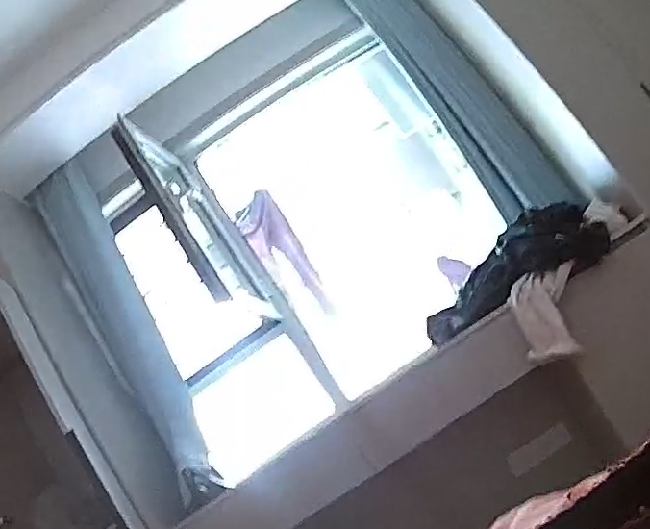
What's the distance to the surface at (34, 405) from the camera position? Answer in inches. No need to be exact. 109 in
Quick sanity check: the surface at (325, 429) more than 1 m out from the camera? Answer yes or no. Yes
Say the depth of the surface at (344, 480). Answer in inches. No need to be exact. 82 in
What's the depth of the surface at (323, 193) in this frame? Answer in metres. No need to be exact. 3.16 m
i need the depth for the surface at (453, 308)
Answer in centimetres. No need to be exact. 227 cm
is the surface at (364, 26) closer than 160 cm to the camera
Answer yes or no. No
